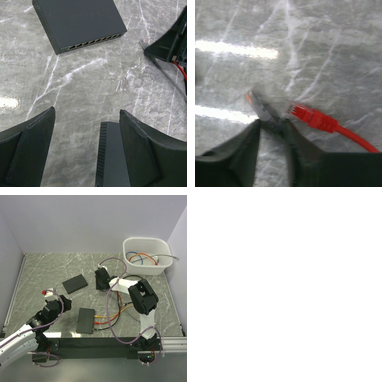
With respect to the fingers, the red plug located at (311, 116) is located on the right.
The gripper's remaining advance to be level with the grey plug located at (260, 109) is 7mm.
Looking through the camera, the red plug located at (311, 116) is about 139mm away.
